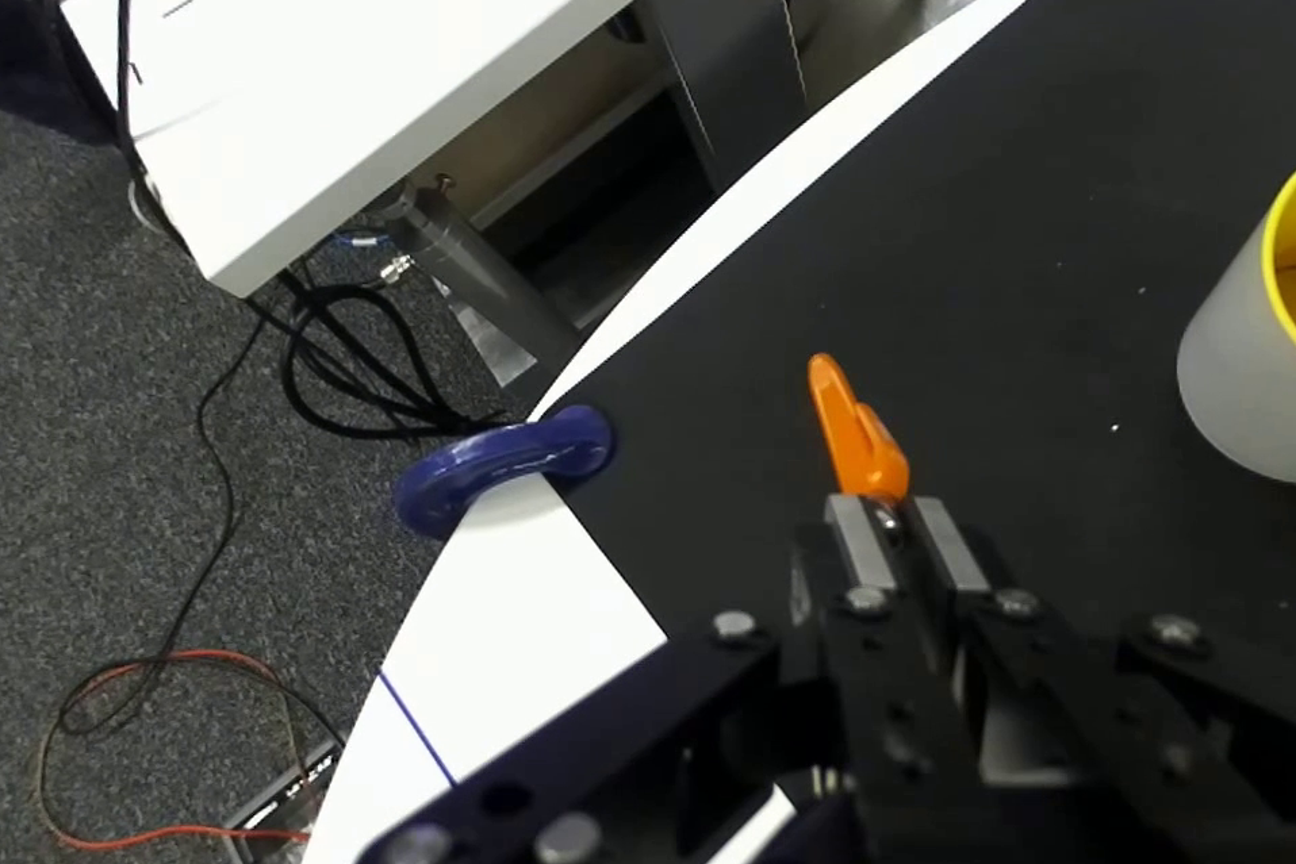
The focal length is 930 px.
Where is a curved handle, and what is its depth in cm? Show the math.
Position in the image: (560, 446)
Opposite edges: (397, 513), (606, 420)
Size in the image = √((606 - 397)² + (513 - 420)²) = 229 px
Actual size ≈ 9.5 cm
Depth = focal length · actual size / size in the image = 930 · 9.5 / 229 = 38.6 cm
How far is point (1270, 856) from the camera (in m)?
0.076
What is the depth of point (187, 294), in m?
1.403
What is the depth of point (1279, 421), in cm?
28.3
